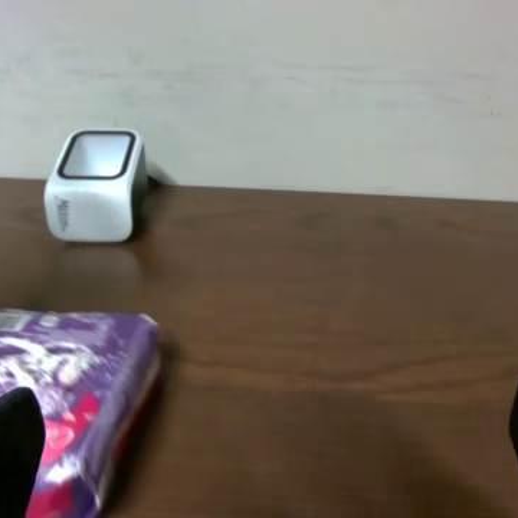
<question>distance left right from fingers to the purple box seen at (81,357)?</question>
<answer>105 mm left.</answer>
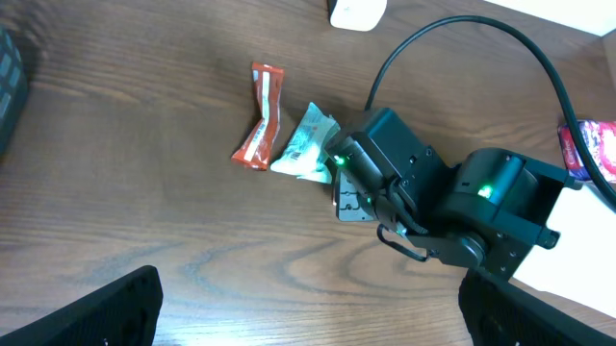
<question>distance left right from fingers to the orange-and-white packet seen at (253,155)?</question>
<answer>78 mm left.</answer>
